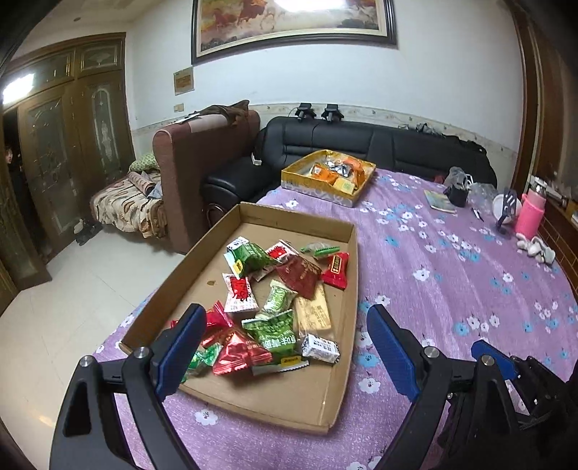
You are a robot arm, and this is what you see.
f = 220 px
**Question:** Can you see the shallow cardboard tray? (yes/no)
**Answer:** Yes.

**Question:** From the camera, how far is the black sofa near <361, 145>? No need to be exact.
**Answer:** 1.37 m.

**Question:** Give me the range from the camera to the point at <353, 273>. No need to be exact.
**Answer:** 0.27 m.

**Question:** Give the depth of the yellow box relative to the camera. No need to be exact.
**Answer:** 0.50 m.

